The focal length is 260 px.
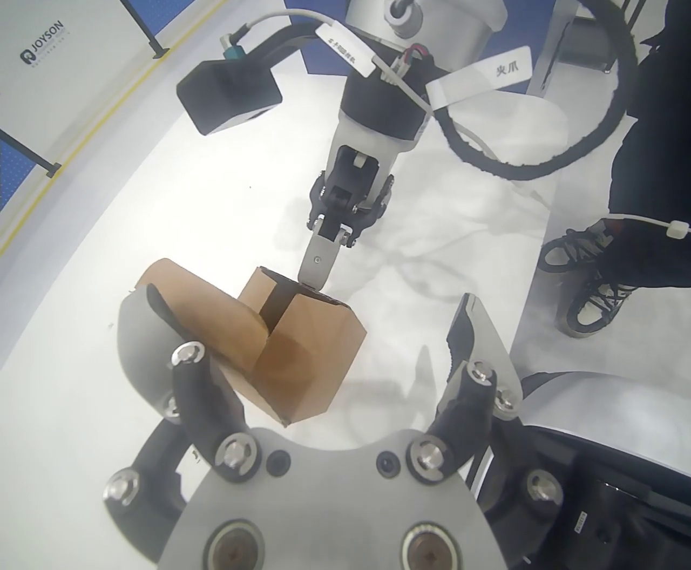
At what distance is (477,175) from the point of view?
0.892ft

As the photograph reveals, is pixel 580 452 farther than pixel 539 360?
No

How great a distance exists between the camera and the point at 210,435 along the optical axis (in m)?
0.06

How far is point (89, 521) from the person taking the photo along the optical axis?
23.8cm

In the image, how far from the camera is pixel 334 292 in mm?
264

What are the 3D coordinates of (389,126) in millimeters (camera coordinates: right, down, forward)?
(30, -88, 142)

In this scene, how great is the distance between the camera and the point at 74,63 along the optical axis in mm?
1825

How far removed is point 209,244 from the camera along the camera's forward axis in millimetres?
331

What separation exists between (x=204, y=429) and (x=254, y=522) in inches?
1.00

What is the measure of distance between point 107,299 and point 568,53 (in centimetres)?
209.7

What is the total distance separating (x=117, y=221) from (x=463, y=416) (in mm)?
522

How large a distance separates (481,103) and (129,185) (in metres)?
0.55

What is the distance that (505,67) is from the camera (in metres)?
0.08

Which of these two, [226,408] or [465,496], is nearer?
[465,496]

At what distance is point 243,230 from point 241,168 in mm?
111

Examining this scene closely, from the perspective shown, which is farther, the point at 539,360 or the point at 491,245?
the point at 539,360

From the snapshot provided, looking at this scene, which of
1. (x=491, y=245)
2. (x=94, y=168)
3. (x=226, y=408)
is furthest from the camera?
(x=94, y=168)

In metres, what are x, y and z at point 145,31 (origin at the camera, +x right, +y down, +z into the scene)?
(-1.734, -2.301, 2.096)

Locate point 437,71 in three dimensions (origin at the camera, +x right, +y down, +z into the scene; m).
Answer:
(0.048, -0.101, 0.117)

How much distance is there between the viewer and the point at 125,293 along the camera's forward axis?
33.8cm

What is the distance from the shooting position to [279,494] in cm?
5.3

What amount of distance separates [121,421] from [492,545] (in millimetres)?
365

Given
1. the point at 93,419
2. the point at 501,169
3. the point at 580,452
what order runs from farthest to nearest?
the point at 580,452
the point at 93,419
the point at 501,169
